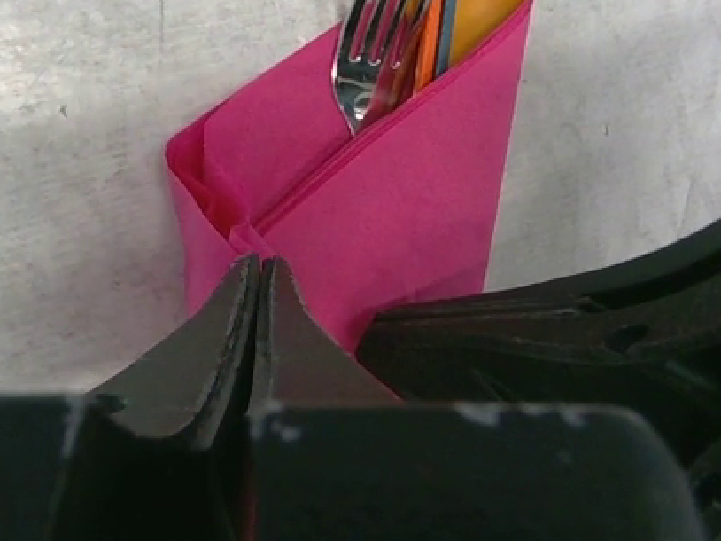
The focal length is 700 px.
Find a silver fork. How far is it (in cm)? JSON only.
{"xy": [374, 57], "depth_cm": 21.7}
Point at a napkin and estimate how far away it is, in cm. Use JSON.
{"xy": [378, 217], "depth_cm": 21.2}
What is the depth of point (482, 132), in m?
0.225
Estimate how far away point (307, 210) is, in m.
0.204
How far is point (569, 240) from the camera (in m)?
0.258
